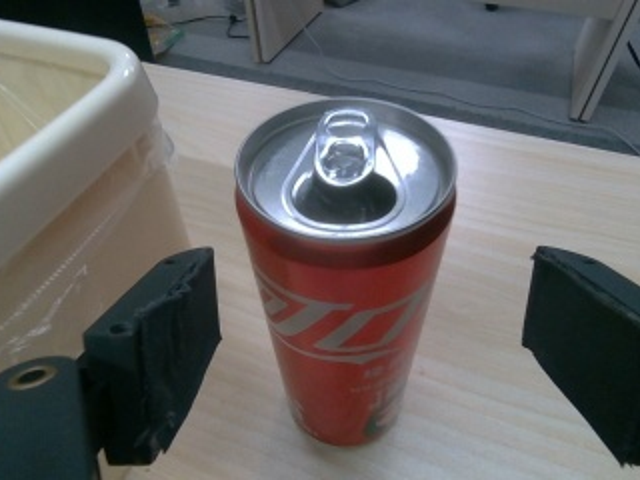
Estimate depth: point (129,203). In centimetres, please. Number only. 14.3
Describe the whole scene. A red can with an open top stands on a light wood-grain table, with dark gripper fingers on either side. A cream bin with a clear plastic liner is at the left. Behind the table are a grey floor, pale furniture panels and some cables.
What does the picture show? An opened red drink can stands on a pale wood-grain table between two dark gripper fingers.
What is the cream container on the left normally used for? Holding trash
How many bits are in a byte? Eight
